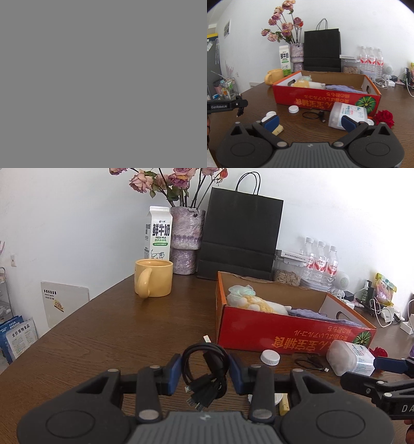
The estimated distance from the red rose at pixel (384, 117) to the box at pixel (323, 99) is 171 millimetres.
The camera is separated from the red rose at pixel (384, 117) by 177 millimetres.
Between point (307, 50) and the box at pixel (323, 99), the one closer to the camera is the box at pixel (323, 99).
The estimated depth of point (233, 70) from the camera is 1339 millimetres.
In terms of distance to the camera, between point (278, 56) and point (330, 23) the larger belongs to point (278, 56).
